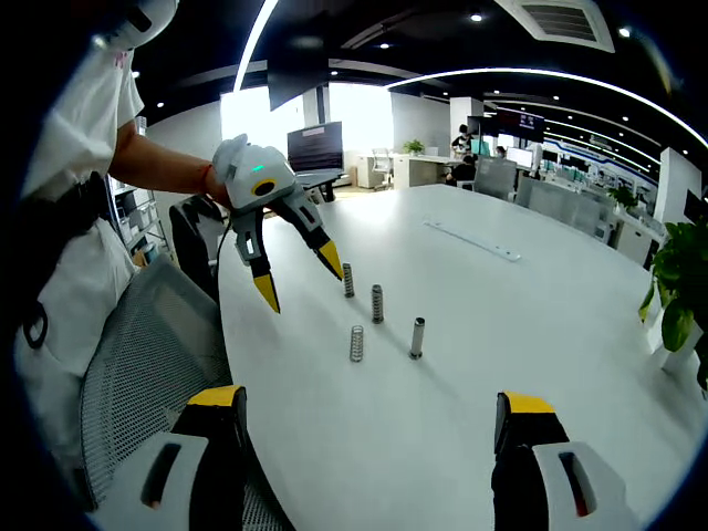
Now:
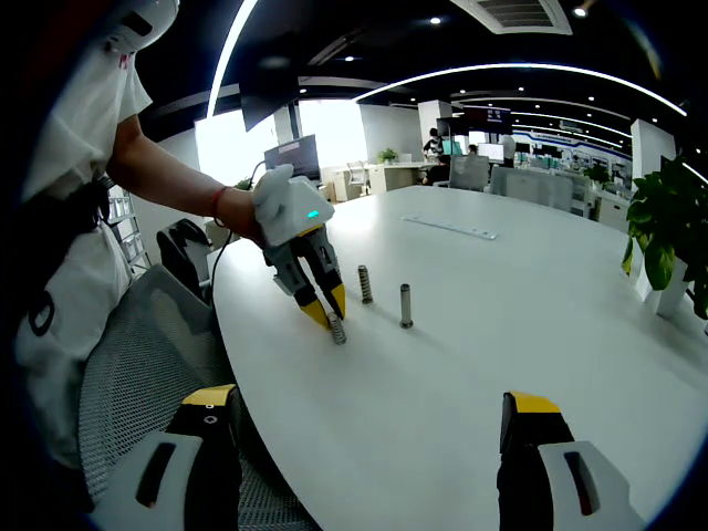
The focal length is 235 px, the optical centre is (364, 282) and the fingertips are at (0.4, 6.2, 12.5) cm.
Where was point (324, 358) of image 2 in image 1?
[328, 374]
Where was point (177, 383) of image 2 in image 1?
[180, 383]
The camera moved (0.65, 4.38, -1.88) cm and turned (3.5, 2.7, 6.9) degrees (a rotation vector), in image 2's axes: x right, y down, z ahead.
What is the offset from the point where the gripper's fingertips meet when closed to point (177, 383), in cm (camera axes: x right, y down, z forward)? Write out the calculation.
Match in image 1: (180, 383)
Lens distortion: too large to triangulate
Depth by eye ≈ 18.2 cm
Right of the camera ≈ -21.0 cm
Down from the camera ≈ 11.3 cm
From the fingertips = (right, down, depth) − fingertips = (-21.0, 11.3, 18.2) − (0.4, 6.2, 12.5) = (-21.4, 5.1, 5.7) cm
Between the fingers? no
